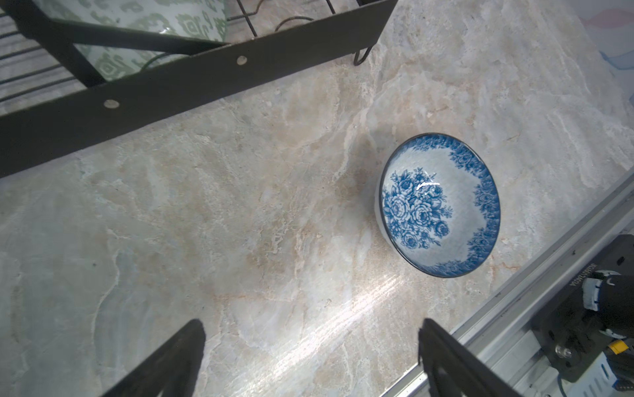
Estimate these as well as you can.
**In image terms, is the floral bowl at (439, 206) left of the end effector?**
nope

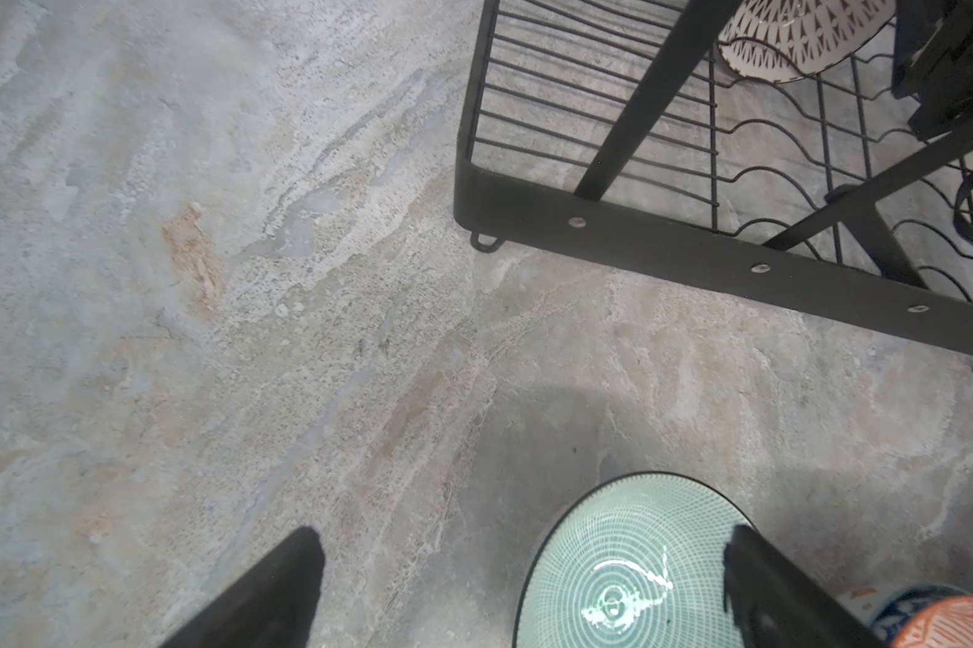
**In image terms, is the pale mint bowl at (621, 577) left of the end effector?**
nope

